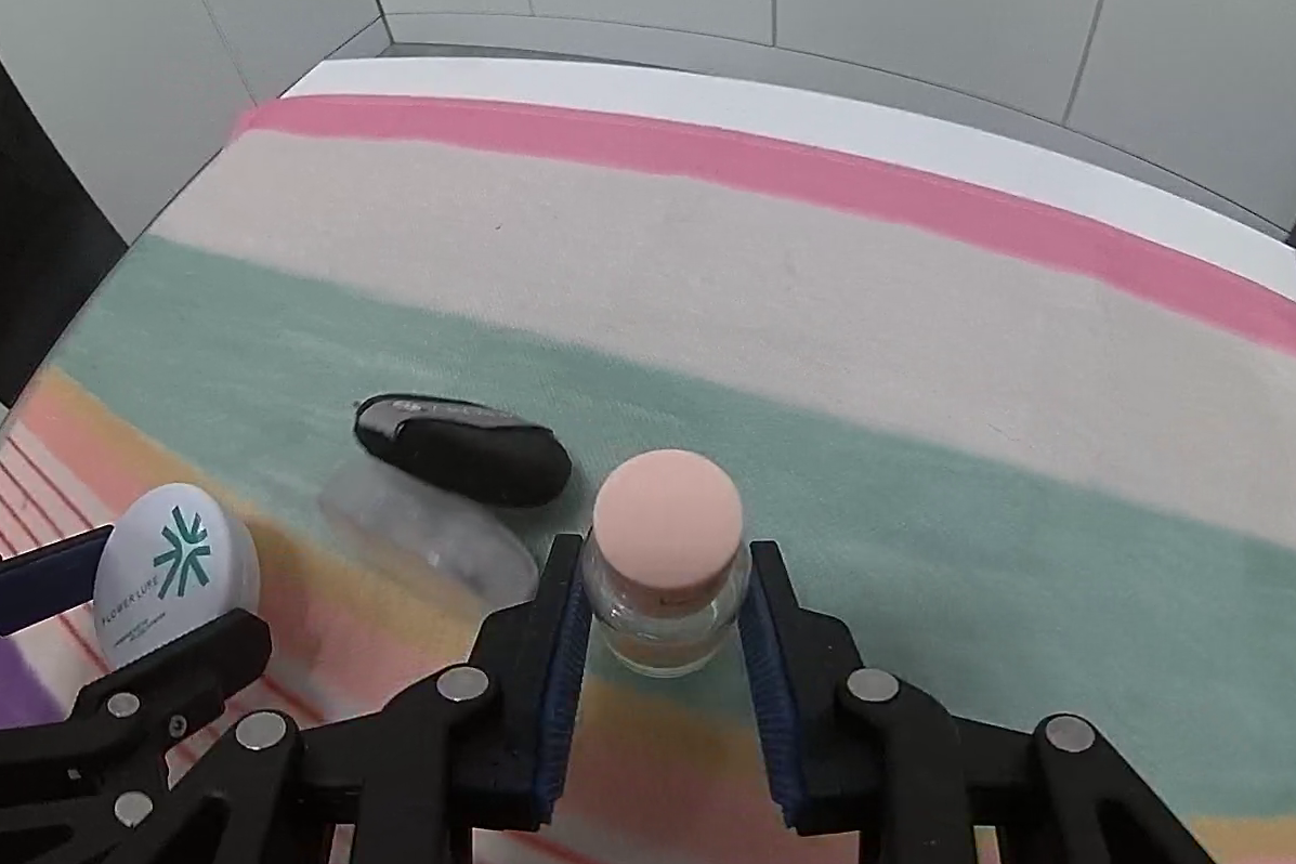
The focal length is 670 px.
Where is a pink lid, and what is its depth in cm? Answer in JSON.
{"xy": [667, 518], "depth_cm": 8.6}
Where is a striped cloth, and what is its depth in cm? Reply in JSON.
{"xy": [1064, 463], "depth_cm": 15.6}
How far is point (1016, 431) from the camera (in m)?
0.16
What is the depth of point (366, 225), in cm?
23.5
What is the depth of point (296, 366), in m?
0.20
